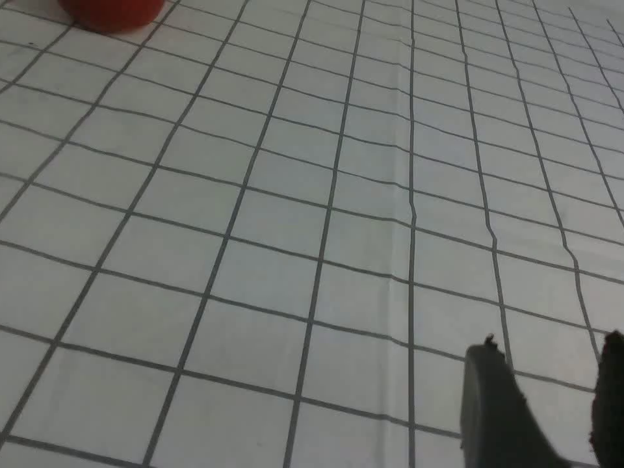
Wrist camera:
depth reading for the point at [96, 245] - 273 mm
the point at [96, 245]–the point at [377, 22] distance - 358 mm
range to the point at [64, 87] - 356 mm
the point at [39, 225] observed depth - 274 mm
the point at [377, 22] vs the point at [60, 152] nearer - the point at [60, 152]
